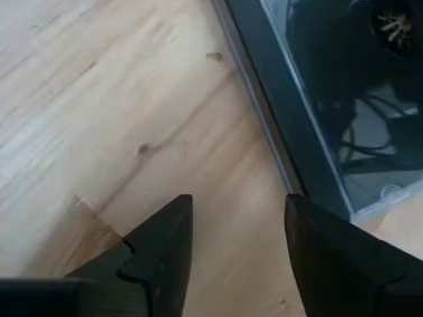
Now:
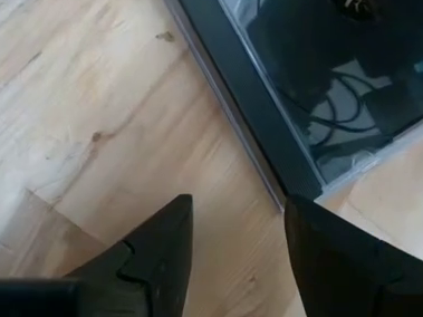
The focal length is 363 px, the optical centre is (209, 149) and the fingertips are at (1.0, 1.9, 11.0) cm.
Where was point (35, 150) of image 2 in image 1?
[85, 157]
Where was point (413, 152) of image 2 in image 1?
out of view
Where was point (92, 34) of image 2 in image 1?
[146, 47]
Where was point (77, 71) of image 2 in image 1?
[129, 84]
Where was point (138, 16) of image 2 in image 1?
[192, 33]
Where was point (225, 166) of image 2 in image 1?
[264, 188]
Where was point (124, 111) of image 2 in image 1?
[171, 126]
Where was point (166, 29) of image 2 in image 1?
[217, 49]
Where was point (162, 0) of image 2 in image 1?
[216, 20]
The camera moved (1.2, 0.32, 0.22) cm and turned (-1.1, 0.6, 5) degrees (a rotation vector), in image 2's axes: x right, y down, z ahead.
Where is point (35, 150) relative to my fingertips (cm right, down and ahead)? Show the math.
Match in image 1: (85, 157)
Lens distortion: small
Corrected for the turn = (85, 157) rotated by (1.1, -0.6, -5) degrees = (82, 161)
Disparity in x = 82 - 35 = 47 px
Pixels from centre = 82 - 209 = -127 px
Depth = (focal length * move right - pixels from centre * move ahead) / disparity = (363 * 1.2 - (-127) * 0.22) / 47 = (435.6 - (-27.94)) / 47 = 463.54 / 47 = 9.9 cm
Right of the camera = (x - centre x) * depth / focal length = (35 - 209) * 9.9 / 363 = -4.7 cm
Down from the camera = (y - centre y) * depth / focal length = (150 - 149) * 9.9 / 363 = 0.0 cm
From the fingertips = (right, down, depth) - fingertips = (-4.7, 0.0, 9.9) - (1.0, 1.9, 11.0) = (-5.7, -1.9, -1.1) cm
Would the fingertips close on that exact spot? no
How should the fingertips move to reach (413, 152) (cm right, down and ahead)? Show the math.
Match in image 1: out of view, so can't triangulate
Estimated depth ~ 13.6 cm
Right of the camera = (x - centre x) * depth / focal length = (413 - 209) * 13.6 / 363 = 7.6 cm
Down from the camera = (y - centre y) * depth / focal length = (152 - 149) * 13.6 / 363 = 0.1 cm
From the fingertips = (right, down, depth) - fingertips = (7.6, 0.1, 13.6) - (1.0, 1.9, 11.0) = (6.6, -1.8, 2.6) cm
Would the fingertips close on that exact spot? no
